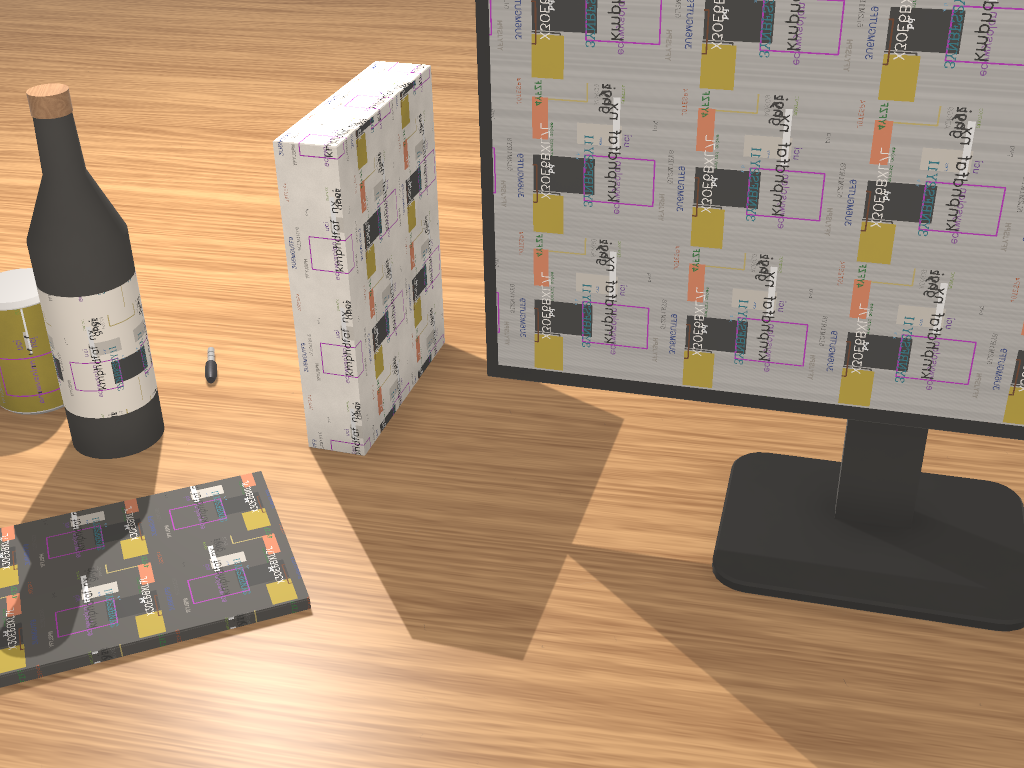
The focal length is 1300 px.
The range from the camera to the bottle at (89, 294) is 99.5 cm.
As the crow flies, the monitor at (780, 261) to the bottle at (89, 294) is 52.1 cm.
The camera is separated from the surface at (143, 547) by 95.4 cm.
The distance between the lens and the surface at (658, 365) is 92.8 cm.
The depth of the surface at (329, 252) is 97.7 cm.
